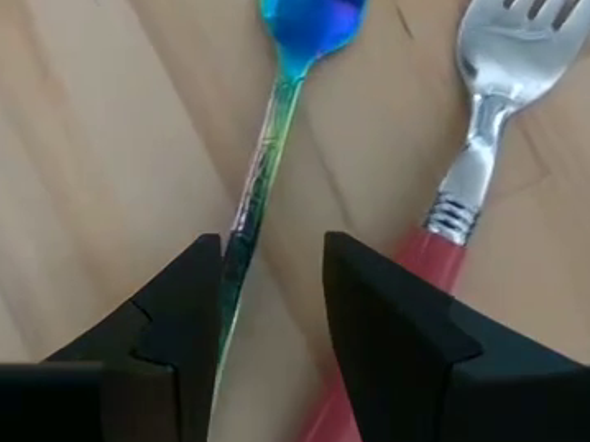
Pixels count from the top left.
Would a hand coming straight in from the right edge of the frame pass the red-handled fork at 528,10's horizontal position before reaching the blue-green fork at 306,2's? yes
Suppose the frame were flipped horizontally; would the red-handled fork at 528,10 then be leftward of the blue-green fork at 306,2? yes
